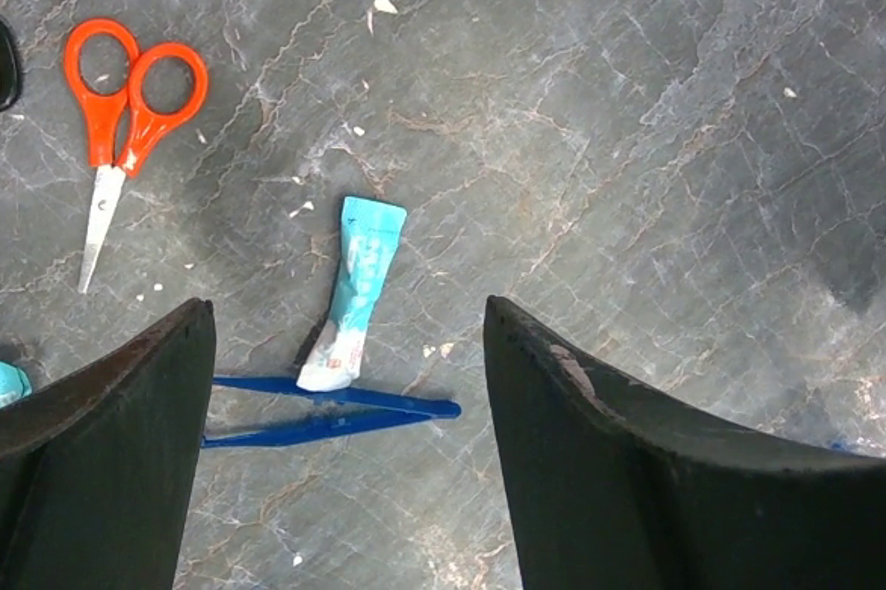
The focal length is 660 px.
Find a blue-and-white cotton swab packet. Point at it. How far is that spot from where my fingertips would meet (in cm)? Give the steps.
Where the fingertips would meet: at (346, 310), depth ≈ 14.9 cm
Blue-and-white cotton swab packet: at (374, 220), depth ≈ 23.1 cm
Forward = object depth - fingertip depth = 23.1 - 14.9 = 8.2 cm
Right of the fingertips ≈ 0.9 cm
Down from the fingertips ≈ -2.2 cm
Distance = √(forward² + right² + down²) = √(8.2² + 0.9² + (-2.2)²) = 8.5 cm
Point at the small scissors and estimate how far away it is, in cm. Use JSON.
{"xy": [106, 106], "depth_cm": 21.0}
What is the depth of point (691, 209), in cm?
25.3
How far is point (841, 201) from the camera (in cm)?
26.1
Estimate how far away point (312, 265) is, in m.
0.238
